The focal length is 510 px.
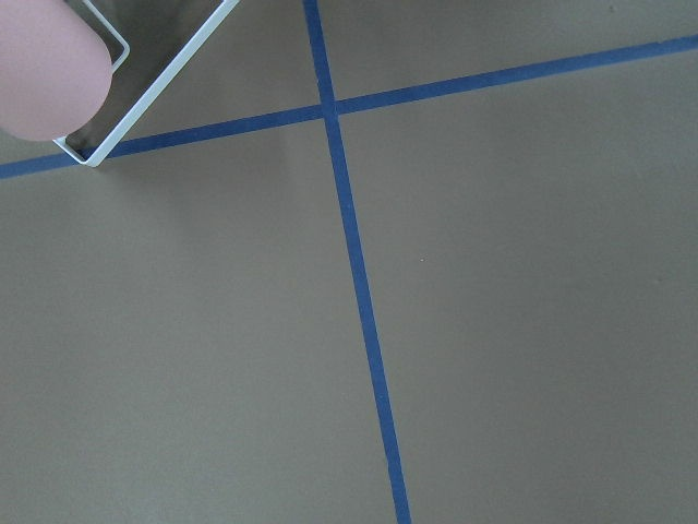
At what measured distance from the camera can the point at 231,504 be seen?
366 millimetres

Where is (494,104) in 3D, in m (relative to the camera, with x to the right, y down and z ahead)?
(0.101, -0.112, 0.354)

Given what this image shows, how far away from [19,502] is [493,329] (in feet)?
1.200

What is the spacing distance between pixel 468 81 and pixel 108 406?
34.4 cm

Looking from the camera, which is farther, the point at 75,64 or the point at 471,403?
the point at 471,403

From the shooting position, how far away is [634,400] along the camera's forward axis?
36.3cm

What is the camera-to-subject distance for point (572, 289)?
36.0 cm

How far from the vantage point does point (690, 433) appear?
14.30 inches

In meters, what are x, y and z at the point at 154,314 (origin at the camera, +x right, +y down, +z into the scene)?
(-0.139, 0.035, 0.361)

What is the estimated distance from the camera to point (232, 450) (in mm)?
364

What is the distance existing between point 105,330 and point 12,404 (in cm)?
8.7

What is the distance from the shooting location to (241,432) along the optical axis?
36.4 centimetres

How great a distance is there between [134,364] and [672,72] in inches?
16.97

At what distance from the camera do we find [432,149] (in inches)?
14.01

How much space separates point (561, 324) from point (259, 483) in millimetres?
244

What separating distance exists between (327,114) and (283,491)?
271mm

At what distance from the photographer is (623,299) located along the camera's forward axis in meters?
0.360

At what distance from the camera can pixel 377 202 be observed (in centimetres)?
35.8

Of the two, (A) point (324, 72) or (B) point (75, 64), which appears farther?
(A) point (324, 72)

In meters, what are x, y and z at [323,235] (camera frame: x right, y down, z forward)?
(-0.018, -0.021, 0.358)
